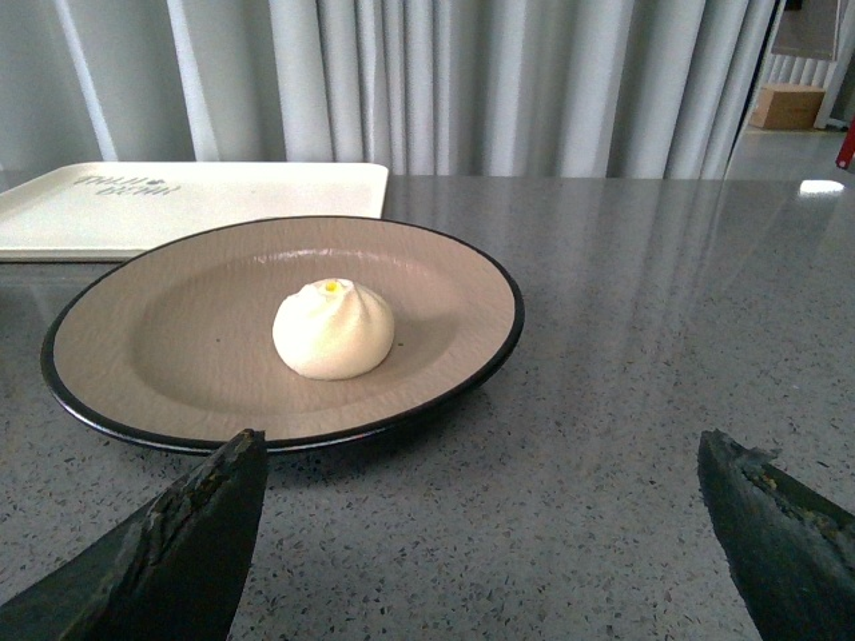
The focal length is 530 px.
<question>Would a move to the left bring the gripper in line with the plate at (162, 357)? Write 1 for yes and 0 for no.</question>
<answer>1</answer>
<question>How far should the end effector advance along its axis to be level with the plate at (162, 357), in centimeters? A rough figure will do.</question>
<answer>About 14 centimetres.</answer>
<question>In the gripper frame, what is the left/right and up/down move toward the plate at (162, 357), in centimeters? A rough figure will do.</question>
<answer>14 centimetres left, then 7 centimetres down.</answer>
